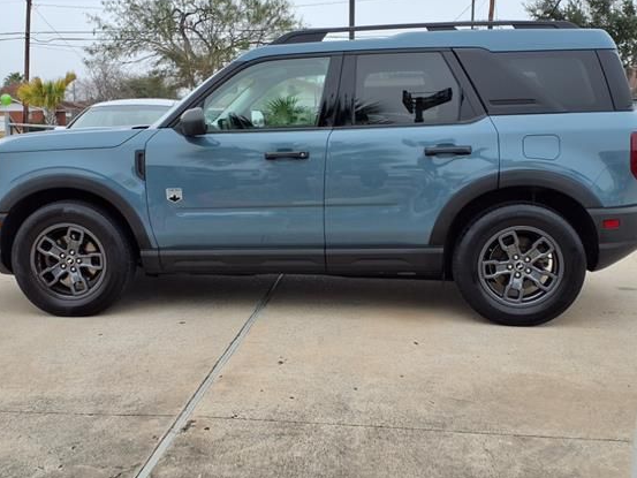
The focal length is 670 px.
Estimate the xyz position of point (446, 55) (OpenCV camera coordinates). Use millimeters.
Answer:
(850, -1218, 4459)

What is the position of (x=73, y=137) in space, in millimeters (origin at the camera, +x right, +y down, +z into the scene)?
(-1722, -711, 4665)

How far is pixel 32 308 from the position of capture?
5.07 metres

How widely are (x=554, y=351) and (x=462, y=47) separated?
6.68 ft

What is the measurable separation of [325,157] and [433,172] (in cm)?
71

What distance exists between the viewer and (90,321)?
469 centimetres

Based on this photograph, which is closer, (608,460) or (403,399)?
(608,460)

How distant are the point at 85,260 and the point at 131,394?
1.53 m

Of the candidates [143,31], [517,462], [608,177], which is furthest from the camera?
[143,31]

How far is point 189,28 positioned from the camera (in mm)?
42369

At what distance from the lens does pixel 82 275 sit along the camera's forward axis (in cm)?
476

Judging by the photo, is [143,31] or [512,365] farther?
[143,31]

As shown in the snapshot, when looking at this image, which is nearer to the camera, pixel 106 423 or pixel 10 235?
pixel 106 423

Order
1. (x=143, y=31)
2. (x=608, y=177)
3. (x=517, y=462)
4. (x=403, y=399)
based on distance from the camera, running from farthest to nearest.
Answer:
(x=143, y=31), (x=608, y=177), (x=403, y=399), (x=517, y=462)

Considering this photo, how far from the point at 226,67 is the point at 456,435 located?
288 centimetres

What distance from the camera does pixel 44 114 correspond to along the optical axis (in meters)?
32.8

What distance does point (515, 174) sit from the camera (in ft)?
14.2

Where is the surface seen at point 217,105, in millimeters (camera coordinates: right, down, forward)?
(-700, -922, 4603)

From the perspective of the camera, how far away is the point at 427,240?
14.8 ft

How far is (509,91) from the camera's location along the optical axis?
4390 mm

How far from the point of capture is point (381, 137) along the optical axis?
4.41 meters

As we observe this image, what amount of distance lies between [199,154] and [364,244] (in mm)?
1268

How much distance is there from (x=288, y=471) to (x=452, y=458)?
0.69 metres
